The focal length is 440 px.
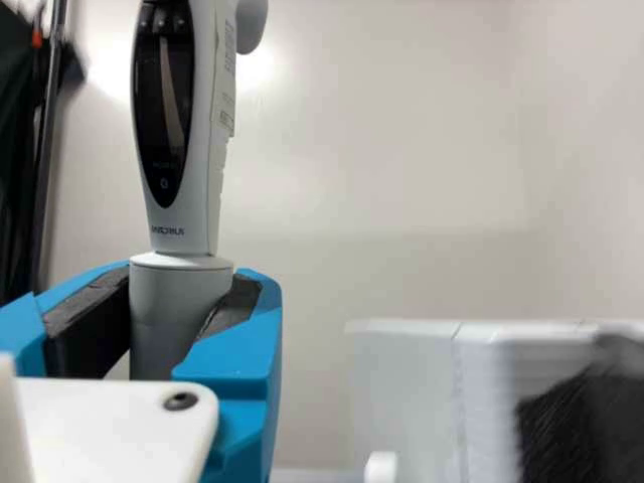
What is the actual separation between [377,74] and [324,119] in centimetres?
10.1

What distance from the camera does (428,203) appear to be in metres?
0.61

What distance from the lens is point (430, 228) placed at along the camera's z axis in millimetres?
604

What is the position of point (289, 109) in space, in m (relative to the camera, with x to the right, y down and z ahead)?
(-0.049, -0.204, 0.672)

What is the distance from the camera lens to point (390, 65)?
2.133 ft

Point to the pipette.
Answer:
(186,132)

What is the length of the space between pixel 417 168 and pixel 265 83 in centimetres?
27.5

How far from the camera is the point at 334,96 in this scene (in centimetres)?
66.1

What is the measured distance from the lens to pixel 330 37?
0.68m

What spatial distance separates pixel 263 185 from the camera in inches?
26.14

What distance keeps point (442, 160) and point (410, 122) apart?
7.4 centimetres

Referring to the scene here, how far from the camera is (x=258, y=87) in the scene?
27.19 inches

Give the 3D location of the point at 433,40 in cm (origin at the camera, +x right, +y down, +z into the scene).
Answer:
(16.2, -29.3, 64.3)

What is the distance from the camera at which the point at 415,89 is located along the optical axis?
637mm

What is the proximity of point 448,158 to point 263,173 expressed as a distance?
0.889ft
